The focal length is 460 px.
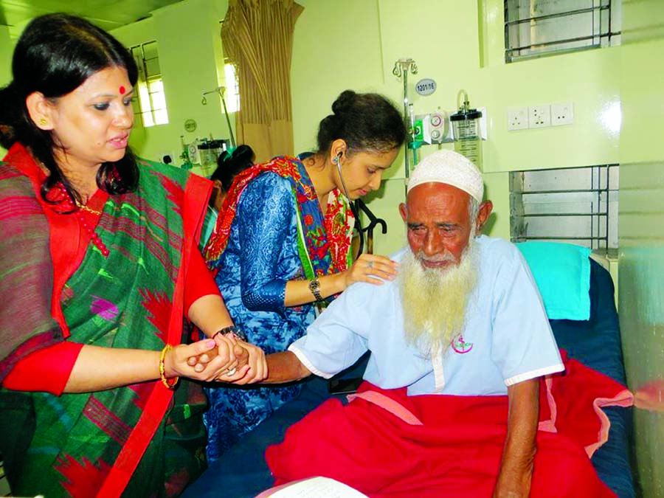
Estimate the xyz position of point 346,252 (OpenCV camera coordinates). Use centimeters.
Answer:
(6, 2, 194)

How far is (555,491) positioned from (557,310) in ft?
4.31

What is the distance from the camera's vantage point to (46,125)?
102 cm

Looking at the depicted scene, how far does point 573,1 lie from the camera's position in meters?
2.50

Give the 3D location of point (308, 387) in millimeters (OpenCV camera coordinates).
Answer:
(-95, 548, 1834)

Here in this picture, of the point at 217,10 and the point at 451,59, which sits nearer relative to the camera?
the point at 451,59

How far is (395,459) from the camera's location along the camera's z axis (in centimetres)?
118

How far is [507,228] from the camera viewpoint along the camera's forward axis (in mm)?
2805

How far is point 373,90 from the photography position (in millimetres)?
3027

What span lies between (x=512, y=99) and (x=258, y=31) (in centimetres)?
182

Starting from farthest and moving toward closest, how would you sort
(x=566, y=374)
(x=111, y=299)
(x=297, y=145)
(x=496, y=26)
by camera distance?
(x=297, y=145), (x=496, y=26), (x=566, y=374), (x=111, y=299)

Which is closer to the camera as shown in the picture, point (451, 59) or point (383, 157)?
point (383, 157)

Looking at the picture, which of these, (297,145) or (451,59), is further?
(297,145)

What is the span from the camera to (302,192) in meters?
1.65

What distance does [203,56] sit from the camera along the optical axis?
4.06 meters

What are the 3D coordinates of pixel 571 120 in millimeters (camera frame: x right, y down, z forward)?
(1284, -688, 2490)

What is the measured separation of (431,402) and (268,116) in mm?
2623

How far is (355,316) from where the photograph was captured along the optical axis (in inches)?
53.9

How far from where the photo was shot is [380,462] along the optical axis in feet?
3.85

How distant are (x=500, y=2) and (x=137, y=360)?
264 cm

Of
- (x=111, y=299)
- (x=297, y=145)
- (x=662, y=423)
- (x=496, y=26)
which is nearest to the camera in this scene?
(x=662, y=423)

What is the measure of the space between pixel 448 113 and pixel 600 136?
82 cm

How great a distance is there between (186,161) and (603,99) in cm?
332
